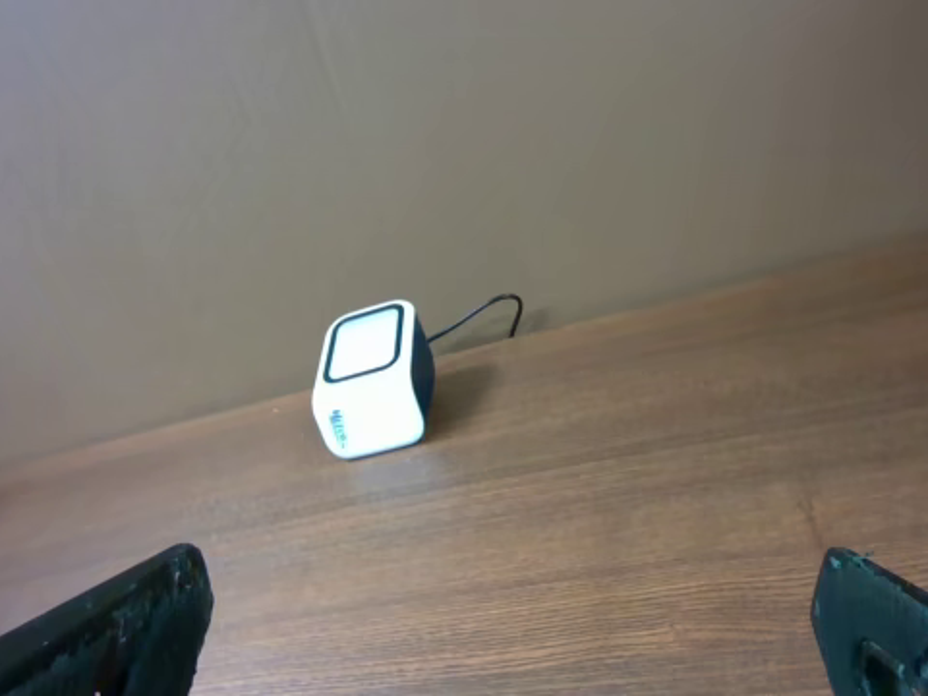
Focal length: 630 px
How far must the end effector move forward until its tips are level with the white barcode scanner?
37.9 cm
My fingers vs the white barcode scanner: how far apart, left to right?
left by 11.1 cm
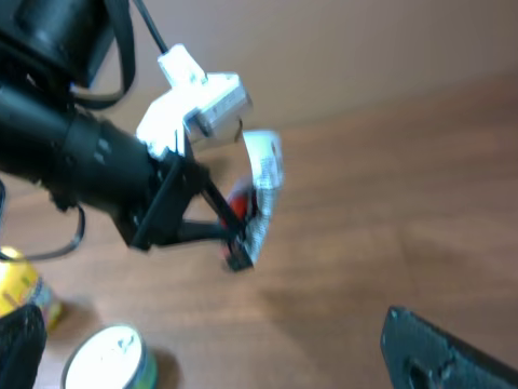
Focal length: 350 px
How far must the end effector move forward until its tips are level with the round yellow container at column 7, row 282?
21.1 cm
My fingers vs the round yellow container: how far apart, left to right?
left by 21.2 cm
